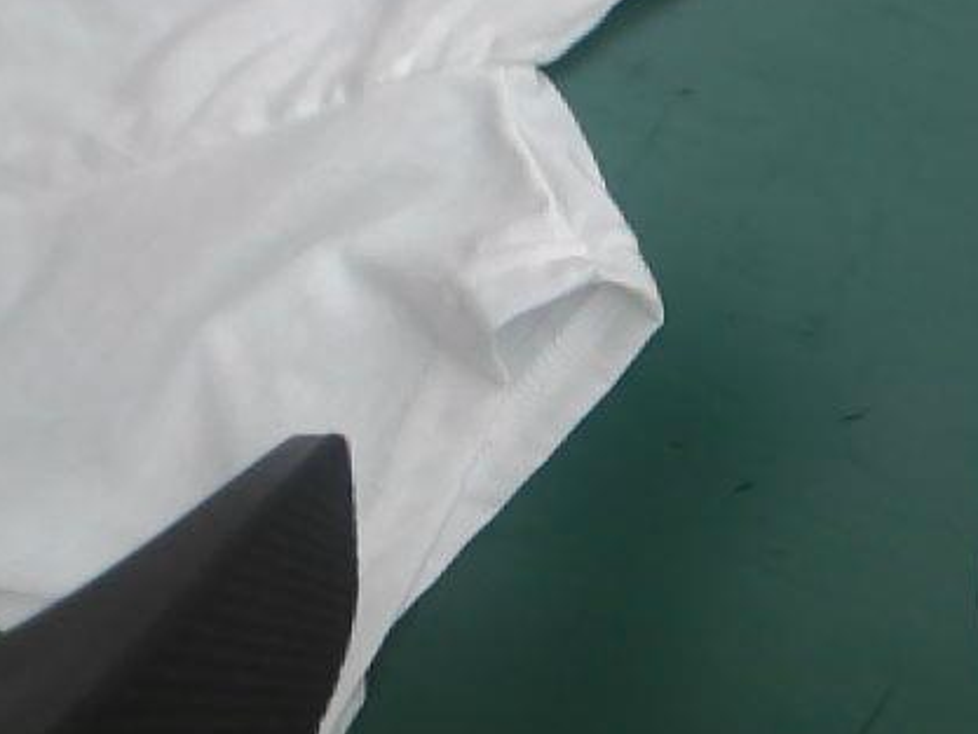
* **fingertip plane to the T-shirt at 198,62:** 6.7 in
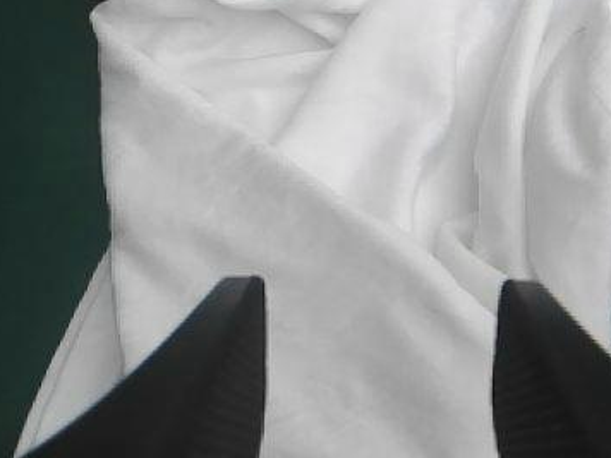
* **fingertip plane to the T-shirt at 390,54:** 8.0 in
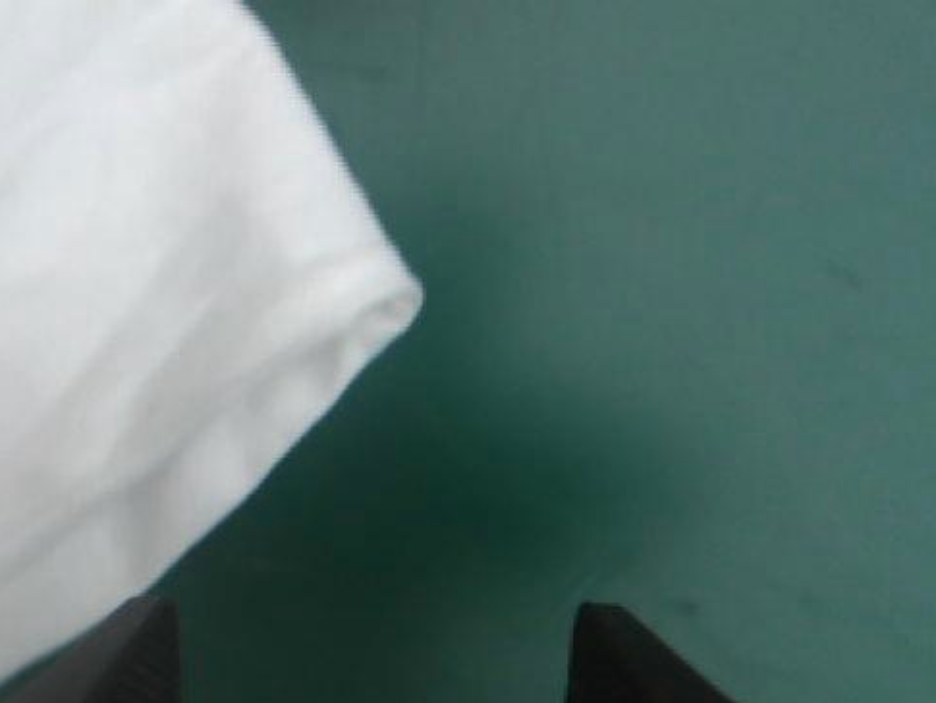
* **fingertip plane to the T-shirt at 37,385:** 1.5 in
